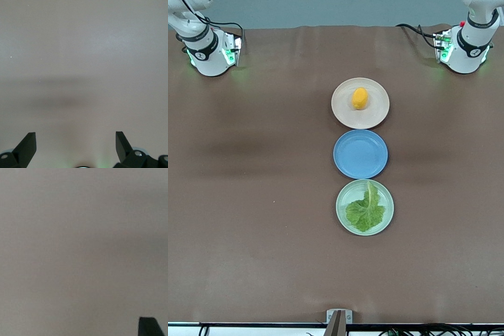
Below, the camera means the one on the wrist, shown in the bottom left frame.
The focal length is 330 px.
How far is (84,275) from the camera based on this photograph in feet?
2.088

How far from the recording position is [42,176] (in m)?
0.576

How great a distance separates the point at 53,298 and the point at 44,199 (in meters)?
0.192

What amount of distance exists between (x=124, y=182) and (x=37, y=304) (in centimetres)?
28.3

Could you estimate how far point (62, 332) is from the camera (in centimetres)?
66.9

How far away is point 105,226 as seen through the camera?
611 mm

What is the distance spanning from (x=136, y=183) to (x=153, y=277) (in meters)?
0.182

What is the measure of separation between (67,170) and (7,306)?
0.285 m

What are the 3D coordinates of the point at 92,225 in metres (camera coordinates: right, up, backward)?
(0.015, 0.049, -0.609)

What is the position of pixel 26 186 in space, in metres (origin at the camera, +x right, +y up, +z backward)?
(-0.103, 0.118, -0.579)

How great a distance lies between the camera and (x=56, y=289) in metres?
0.642

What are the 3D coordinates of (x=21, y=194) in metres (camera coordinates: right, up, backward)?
(-0.112, 0.103, -0.583)

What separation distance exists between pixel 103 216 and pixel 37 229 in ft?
0.408

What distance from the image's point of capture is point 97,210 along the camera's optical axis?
23.67 inches

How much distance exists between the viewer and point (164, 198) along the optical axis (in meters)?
0.603

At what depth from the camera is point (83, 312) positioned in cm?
65.9

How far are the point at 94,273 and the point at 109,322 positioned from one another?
0.106 metres

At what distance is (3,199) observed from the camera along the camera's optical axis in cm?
58.4
